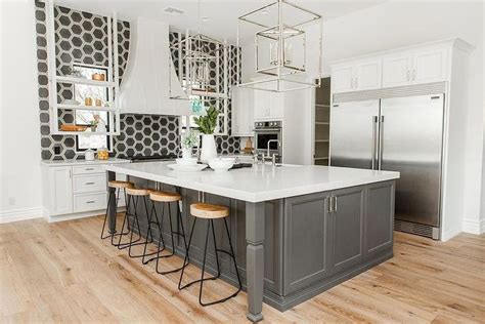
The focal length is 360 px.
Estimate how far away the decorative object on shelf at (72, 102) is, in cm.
552.7
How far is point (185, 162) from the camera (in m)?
3.55
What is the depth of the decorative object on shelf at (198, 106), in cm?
724.2
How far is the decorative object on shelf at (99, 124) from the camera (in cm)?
596.5
